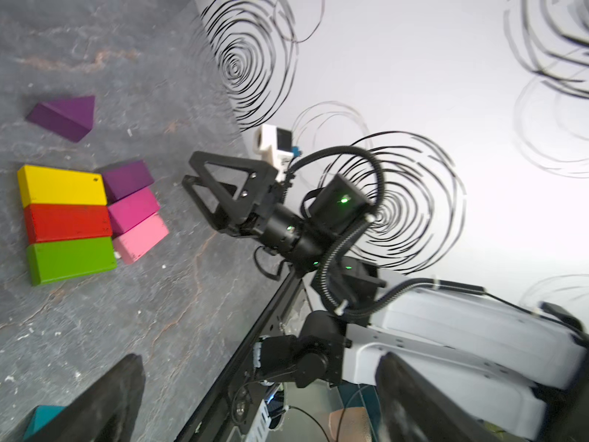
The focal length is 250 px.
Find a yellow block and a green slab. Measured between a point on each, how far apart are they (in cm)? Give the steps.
Yellow block: at (48, 186), depth ≈ 20.7 cm
Green slab: at (60, 260), depth ≈ 20.0 cm
Offset across the image ≈ 5.9 cm
Depth offset = 20.7 − 20.0 = 0.7 cm
Total distance = √(offset across the image² + depth offset²) = √(5.9² + 0.7²) = 5.9 cm
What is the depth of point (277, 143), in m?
0.320
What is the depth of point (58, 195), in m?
0.212
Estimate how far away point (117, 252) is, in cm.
25.8
